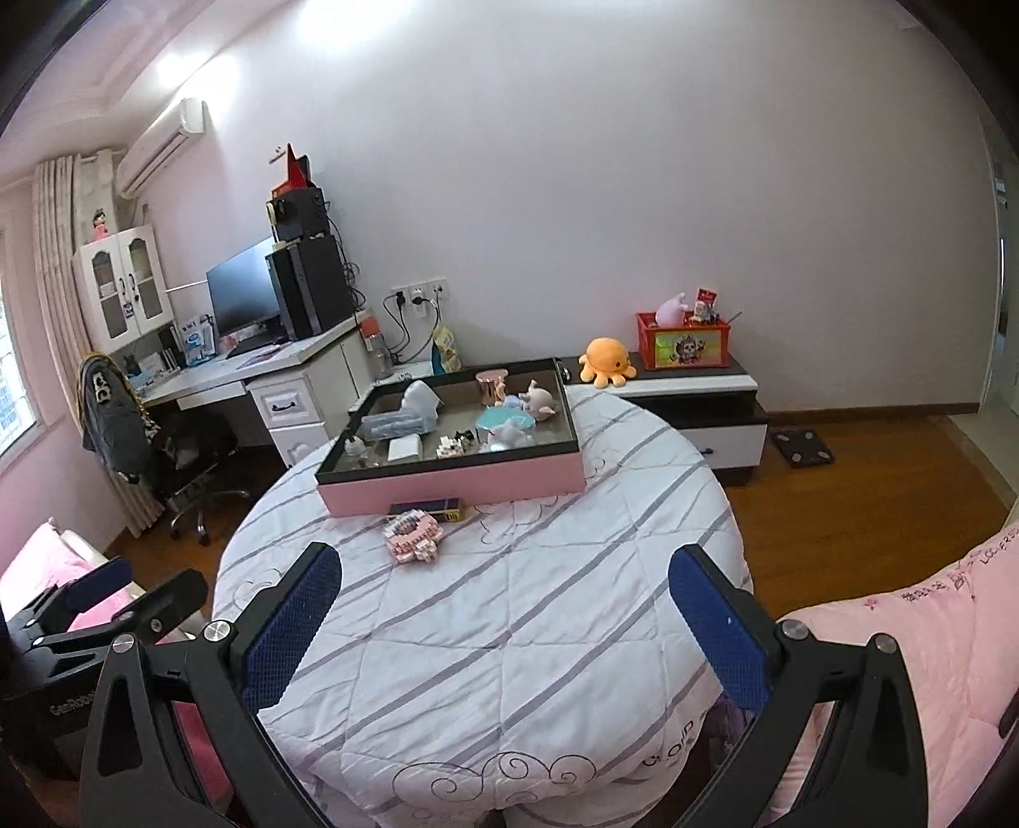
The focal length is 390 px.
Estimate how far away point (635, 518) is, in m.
0.33
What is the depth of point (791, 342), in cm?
133.9
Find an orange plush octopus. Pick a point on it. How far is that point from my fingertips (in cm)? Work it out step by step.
Where the fingertips would meet: at (506, 544), depth ≈ 12.9 cm
Orange plush octopus: at (607, 362), depth ≈ 125.5 cm
Ahead = object depth − fingertip depth = 125.5 − 12.9 = 112.6 cm
Right of the fingertips ≈ 34.5 cm
Down from the fingertips ≈ -28.4 cm
Total distance = √(ahead² + right² + down²) = √(112.6² + 34.5² + (-28.4)²) = 121.1 cm
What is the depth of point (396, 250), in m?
1.44
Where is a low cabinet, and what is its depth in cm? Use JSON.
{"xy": [695, 389], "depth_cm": 116.2}
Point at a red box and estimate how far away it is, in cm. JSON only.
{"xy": [683, 341], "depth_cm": 125.3}
